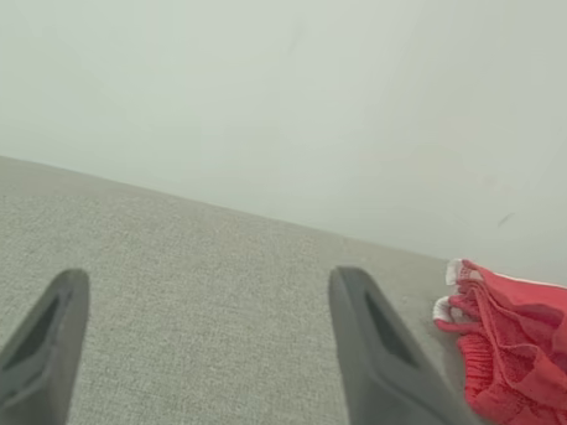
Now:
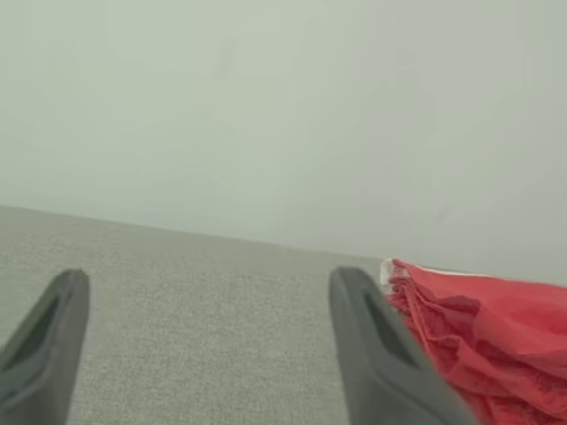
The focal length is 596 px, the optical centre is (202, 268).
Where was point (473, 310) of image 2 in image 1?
[554, 321]
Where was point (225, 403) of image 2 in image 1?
[284, 389]
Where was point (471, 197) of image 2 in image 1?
[541, 203]
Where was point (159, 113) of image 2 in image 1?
[227, 88]
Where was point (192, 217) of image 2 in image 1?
[249, 197]
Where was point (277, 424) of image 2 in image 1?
[337, 416]
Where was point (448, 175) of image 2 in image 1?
[520, 178]
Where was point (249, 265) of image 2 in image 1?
[310, 252]
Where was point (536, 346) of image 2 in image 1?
out of view
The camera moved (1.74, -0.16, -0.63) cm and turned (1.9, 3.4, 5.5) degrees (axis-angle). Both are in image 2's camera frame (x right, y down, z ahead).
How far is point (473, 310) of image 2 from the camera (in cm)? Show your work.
In image 1: (554, 321)
Lens distortion: small
With the camera's turn undone = (554, 321) rotated by (-1.9, -3.4, -5.5) degrees = (513, 308)
Disparity in x = 513 - 473 = 40 px
Pixels from centre = 513 - 202 = 311 px
Depth = (focal length × move right - pixels from centre × move ahead) / disparity = (596 × 1.74 - 311 × (-0.63)) / 40 = (1037.04 - (-195.93)) / 40 = 1232.97 / 40 = 30.8 cm
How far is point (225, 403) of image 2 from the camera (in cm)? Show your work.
In image 1: (284, 389)
Lens distortion: small
With the camera's turn undone = (284, 389) rotated by (-1.9, -3.4, -5.5) degrees = (261, 402)
Disparity in x = 261 - 225 = 36 px
Pixels from centre = 261 - 202 = 59 px
Depth = (focal length × move right - pixels from centre × move ahead) / disparity = (596 × 1.74 - 59 × (-0.63)) / 36 = (1037.04 - (-37.17)) / 36 = 1074.21 / 36 = 29.8 cm
